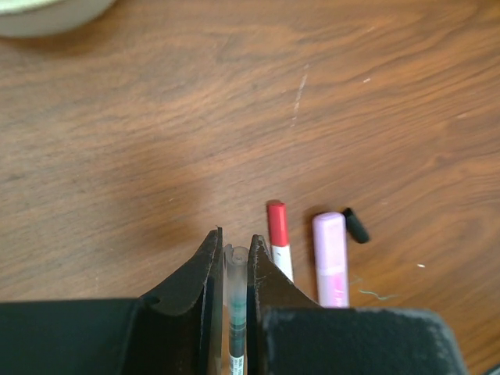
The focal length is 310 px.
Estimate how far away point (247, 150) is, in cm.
21.2
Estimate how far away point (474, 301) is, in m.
0.310
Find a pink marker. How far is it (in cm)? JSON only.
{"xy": [329, 226], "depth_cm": 22.1}
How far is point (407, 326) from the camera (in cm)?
3.2
